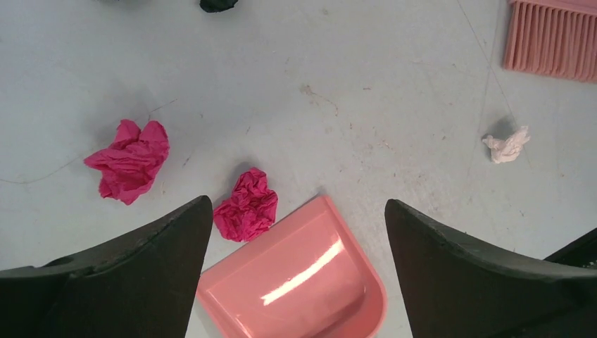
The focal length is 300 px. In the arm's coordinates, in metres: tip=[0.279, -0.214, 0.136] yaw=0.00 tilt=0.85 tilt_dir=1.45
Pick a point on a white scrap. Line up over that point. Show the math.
White scrap: pixel (506, 149)
Where the gripper would land: (279, 183)
Error right in the image ≈ 0.223 m
Error up in the image ≈ 0.031 m
Image right, in the arm's axes = (cos(yaw), sin(yaw)) = (cos(0.00), sin(0.00)) = (1.000, 0.000)
Image up, in the arm's axes = (-sin(yaw), cos(yaw)) = (0.000, 1.000)
Move = error right * image right + error up * image up = 0.223 * (1.000, 0.000) + 0.031 * (0.000, 1.000) = (0.223, 0.031) m
Goal = tip + move = (0.279, -0.214) + (0.223, 0.031) = (0.502, -0.183) m
Length of the move = sqrt(0.223^2 + 0.031^2) = 0.225 m
Lined up to begin with (within 0.02 m)? 0.225 >= 0.02, so no
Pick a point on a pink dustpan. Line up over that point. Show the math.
Pink dustpan: pixel (295, 288)
Where the gripper would land: (279, 183)
Error right in the image ≈ 0.015 m
Error up in the image ≈ -0.099 m
Image right, in the arm's axes = (cos(yaw), sin(yaw)) = (cos(0.00), sin(0.00)) = (1.000, 0.000)
Image up, in the arm's axes = (-sin(yaw), cos(yaw)) = (0.000, 1.000)
Move = error right * image right + error up * image up = 0.015 * (1.000, 0.000) + (-0.099) * (0.000, 1.000) = (0.015, -0.099) m
Goal = tip + move = (0.279, -0.214) + (0.015, -0.099) = (0.294, -0.313) m
Length of the move = sqrt(0.015^2 + (-0.099)^2) = 0.100 m
Lined up to begin with (within 0.02 m)? 0.100 >= 0.02, so no
